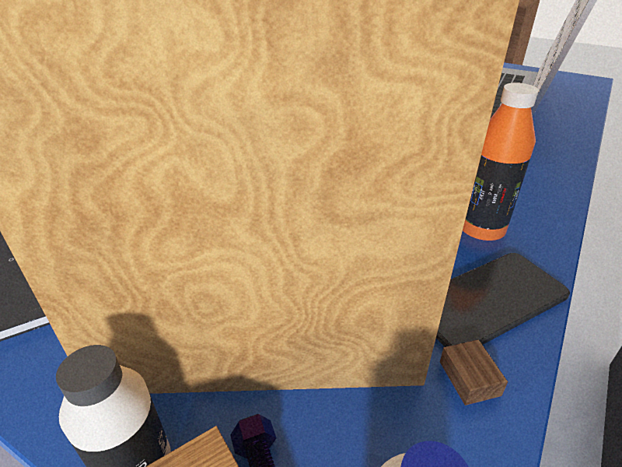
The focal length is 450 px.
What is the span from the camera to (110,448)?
248mm

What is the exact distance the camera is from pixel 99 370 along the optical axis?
238 millimetres

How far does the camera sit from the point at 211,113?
21.1 cm

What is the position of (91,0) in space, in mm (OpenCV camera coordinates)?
(-88, -94, 181)

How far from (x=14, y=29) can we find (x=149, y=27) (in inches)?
2.20

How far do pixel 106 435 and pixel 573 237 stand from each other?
48.6 cm

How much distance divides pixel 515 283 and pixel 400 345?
6.76 inches

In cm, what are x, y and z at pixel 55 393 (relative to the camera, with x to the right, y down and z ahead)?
(-19.7, 12.3, 34.6)

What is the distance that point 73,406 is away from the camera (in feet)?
0.782

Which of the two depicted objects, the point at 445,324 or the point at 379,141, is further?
the point at 445,324

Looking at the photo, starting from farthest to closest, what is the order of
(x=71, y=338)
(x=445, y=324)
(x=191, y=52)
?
(x=445, y=324)
(x=71, y=338)
(x=191, y=52)

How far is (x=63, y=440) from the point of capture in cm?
31.6

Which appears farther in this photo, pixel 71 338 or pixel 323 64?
pixel 71 338

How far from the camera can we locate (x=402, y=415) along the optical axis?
33.0 centimetres

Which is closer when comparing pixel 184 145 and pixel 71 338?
pixel 184 145

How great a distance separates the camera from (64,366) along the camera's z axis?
0.240 m

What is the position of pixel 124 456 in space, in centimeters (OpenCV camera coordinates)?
(-10.7, 12.8, 25.7)

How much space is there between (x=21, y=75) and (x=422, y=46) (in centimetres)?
17.7

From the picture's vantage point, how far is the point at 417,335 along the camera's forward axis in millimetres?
313

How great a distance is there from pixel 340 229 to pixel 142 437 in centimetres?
16.7

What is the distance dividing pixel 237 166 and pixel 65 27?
9.2 cm

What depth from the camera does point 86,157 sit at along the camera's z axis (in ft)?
0.732

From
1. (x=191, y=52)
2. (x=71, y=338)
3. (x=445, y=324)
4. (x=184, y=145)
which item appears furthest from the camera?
(x=445, y=324)
